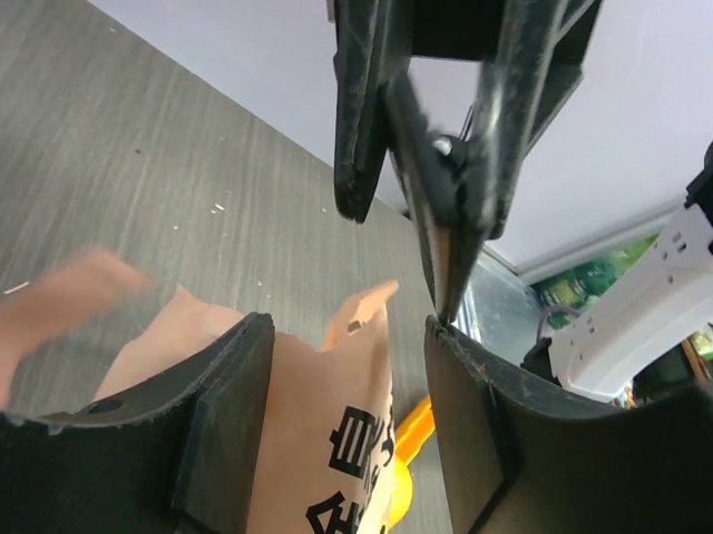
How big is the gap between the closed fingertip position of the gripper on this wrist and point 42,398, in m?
0.188

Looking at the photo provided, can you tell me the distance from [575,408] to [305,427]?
82 millimetres

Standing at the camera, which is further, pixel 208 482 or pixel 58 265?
pixel 58 265

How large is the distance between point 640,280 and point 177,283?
343 mm

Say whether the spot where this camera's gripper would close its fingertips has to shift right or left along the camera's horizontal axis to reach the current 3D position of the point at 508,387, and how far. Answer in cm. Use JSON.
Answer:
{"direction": "right", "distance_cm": 3.2}

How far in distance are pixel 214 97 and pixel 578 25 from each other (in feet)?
1.225

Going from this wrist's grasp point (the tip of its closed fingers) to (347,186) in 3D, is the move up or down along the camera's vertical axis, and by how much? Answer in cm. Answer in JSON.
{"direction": "up", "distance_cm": 3.5}

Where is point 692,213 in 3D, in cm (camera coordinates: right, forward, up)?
(22.6, 29.2, 3.8)

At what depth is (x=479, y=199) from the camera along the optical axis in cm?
7.9

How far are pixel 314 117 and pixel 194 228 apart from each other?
206 mm

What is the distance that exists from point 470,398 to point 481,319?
0.561 m

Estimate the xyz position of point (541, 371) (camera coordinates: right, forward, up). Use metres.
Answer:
(0.183, 0.431, -0.101)

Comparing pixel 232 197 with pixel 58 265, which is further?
pixel 232 197

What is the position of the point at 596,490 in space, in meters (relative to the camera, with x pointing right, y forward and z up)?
(0.029, 0.053, -0.027)

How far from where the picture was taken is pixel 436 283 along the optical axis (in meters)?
0.092

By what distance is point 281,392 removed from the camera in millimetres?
134

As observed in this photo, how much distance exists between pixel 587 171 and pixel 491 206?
0.633 metres

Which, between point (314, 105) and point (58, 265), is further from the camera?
point (314, 105)

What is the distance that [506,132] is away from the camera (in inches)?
3.15

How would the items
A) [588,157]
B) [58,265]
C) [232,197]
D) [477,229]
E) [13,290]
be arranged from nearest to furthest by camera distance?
[477,229] < [13,290] < [58,265] < [232,197] < [588,157]

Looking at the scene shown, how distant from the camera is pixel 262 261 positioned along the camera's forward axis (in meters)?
0.379

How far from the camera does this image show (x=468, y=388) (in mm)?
98

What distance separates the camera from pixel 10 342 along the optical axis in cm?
22.8

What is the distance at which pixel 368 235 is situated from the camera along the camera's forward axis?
1.695ft

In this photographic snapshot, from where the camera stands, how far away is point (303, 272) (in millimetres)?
412

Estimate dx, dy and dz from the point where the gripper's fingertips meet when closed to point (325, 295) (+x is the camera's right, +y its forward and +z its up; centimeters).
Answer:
(-2.7, 27.1, -0.7)

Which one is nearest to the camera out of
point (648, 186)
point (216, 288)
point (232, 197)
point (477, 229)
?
point (477, 229)
